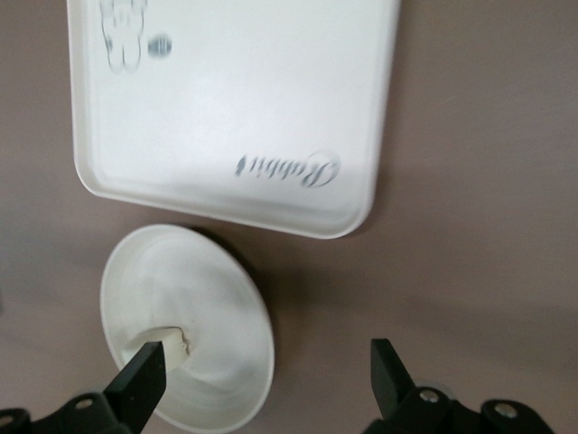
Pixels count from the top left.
How far is the plate at pixel (200, 299) to the bun at pixel (175, 349)? A rough figure will do. roughly 55 mm
Depth reading at the bun at pixel (175, 349)? A rough figure will do. roughly 331 mm
For the surface at (141, 153) and the surface at (203, 61), which is farther from the camera? the surface at (141, 153)
Give me the range from the camera to the plate at pixel (200, 299). A rough figure will do. roughly 327 mm
Along the viewing direction, how far away is the surface at (277, 96)? A rough figure will do. roughly 260 mm
Checking: how far is the surface at (290, 329) from my camera right now? A rough figure will do. roughly 293 mm
Please verify whether the lens is less than 510 mm from the surface at (227, 400). (yes/no) yes
